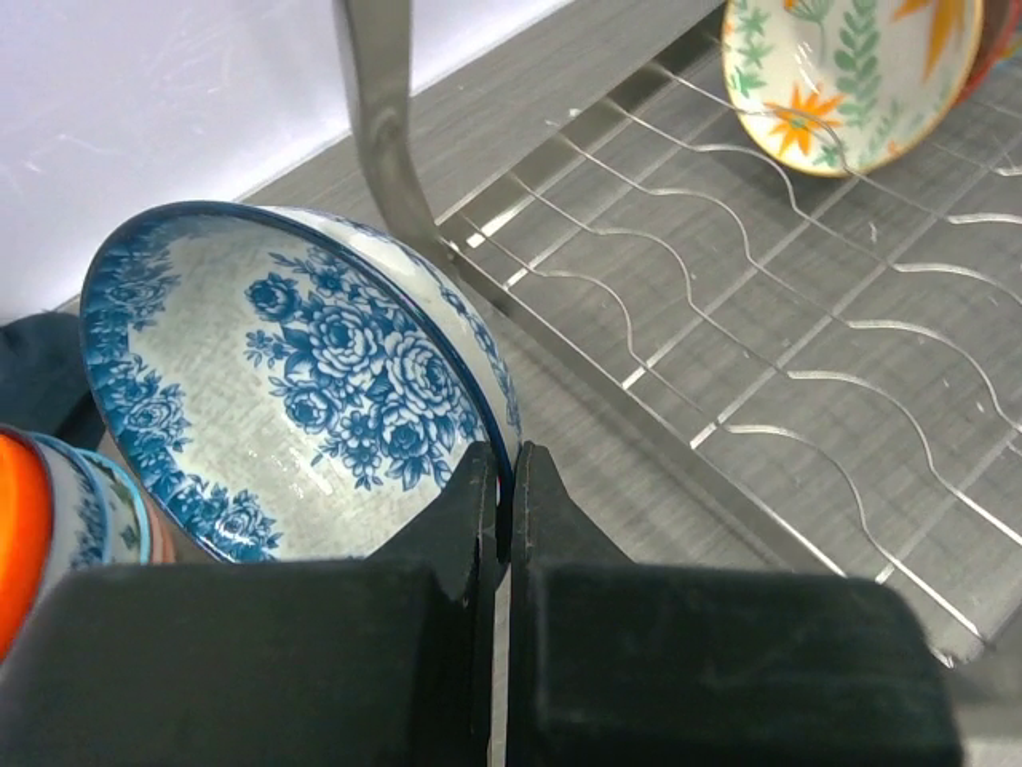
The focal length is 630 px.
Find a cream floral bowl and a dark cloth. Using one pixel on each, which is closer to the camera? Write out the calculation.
Cream floral bowl: pixel (874, 71), depth ≈ 29.8 cm
Dark cloth: pixel (43, 387), depth ≈ 37.0 cm
Comparison: 29.8 < 37.0
Answer: cream floral bowl
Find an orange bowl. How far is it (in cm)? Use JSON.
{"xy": [26, 504], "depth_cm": 22.4}
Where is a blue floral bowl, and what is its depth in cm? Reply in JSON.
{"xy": [296, 379], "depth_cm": 17.6}
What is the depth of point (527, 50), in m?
0.482
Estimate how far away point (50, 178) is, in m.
0.408
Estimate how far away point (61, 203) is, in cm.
42.2
